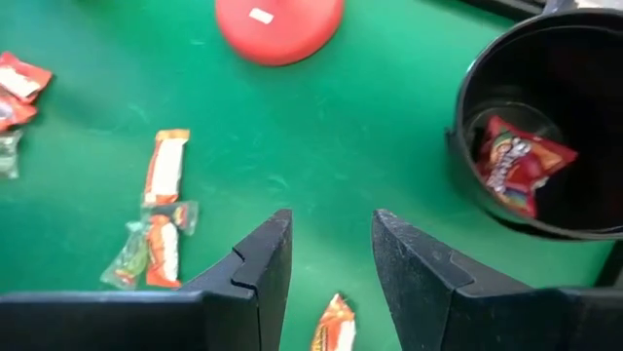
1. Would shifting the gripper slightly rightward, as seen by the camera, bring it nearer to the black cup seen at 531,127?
yes
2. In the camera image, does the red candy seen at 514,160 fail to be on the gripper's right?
no
